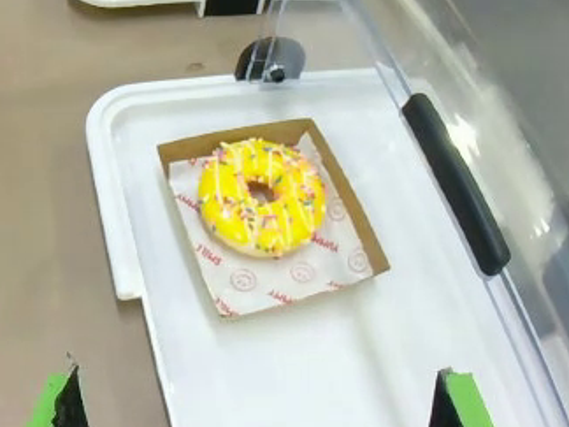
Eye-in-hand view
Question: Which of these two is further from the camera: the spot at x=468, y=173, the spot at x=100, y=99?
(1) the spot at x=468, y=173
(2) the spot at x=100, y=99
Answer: 2

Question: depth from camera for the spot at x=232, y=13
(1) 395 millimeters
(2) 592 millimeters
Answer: 2

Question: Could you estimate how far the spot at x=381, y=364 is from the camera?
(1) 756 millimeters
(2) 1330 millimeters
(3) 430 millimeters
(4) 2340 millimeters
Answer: 3

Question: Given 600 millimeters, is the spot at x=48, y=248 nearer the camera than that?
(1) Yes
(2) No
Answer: 1

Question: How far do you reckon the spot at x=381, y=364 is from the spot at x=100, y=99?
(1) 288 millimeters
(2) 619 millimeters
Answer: 1

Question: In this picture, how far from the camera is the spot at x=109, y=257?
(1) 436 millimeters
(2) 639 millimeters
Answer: 1

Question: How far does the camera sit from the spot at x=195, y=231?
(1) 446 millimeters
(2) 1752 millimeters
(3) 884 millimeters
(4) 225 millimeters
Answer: 1

